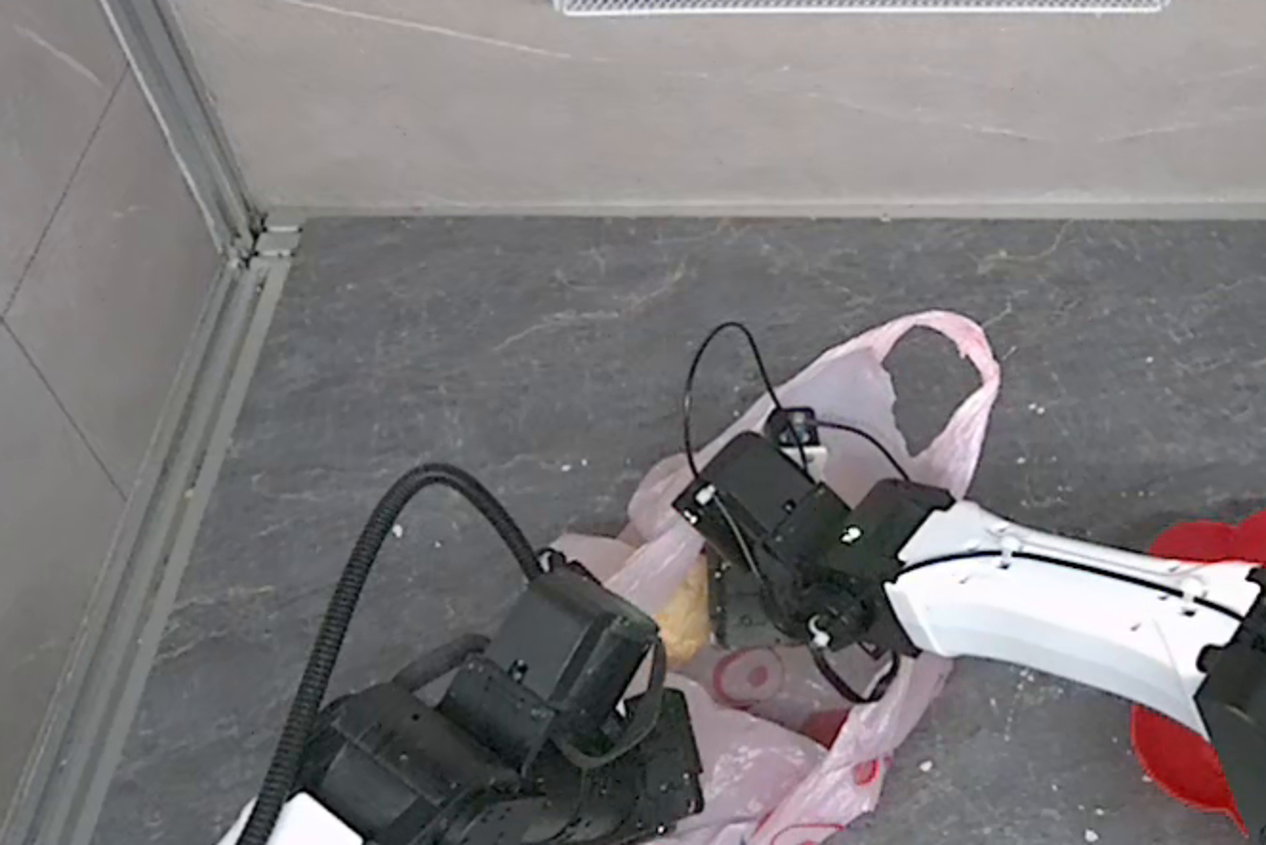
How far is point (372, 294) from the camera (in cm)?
117.9
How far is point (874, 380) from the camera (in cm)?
86.0
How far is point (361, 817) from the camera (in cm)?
52.1
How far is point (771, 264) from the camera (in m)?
1.204
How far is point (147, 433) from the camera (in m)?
1.143
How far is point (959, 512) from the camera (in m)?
0.686
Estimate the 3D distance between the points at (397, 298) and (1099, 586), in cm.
76.6
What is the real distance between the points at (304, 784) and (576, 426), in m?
0.579
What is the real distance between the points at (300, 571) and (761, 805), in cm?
41.4
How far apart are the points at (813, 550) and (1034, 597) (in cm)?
16.0
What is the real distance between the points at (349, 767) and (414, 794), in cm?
2.9
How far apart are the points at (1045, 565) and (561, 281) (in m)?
0.667
